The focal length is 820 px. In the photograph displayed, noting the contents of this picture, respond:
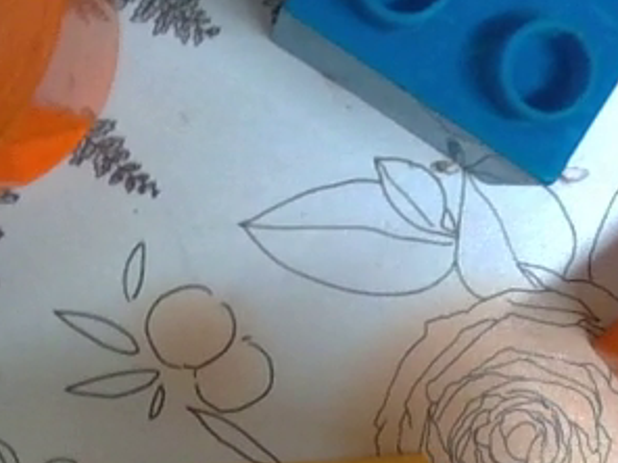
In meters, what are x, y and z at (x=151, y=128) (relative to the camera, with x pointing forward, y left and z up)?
(0.095, 0.018, 0.012)

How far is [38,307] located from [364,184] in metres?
0.04

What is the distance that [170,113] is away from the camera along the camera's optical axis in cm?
9.5

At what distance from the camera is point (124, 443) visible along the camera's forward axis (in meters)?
0.10

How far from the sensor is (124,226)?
3.77 inches

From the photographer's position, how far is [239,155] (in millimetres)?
96

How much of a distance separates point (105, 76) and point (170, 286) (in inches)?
0.99

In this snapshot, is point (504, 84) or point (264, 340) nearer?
point (504, 84)

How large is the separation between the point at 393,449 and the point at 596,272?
0.111ft

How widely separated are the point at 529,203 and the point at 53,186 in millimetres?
57

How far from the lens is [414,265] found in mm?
99

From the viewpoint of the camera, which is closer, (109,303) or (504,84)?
(504,84)

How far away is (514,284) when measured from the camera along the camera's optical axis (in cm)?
10.1

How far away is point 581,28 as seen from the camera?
7.9 cm

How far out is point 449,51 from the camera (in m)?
0.08

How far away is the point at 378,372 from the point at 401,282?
0.01 m

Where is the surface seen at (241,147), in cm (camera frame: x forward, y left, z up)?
(9.6, 0.8, 1.0)

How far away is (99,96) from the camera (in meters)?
0.09

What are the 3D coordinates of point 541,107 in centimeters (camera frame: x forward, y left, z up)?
(7.8, -2.2, 1.2)

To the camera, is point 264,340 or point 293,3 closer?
point 293,3

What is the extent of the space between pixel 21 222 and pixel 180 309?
0.02m
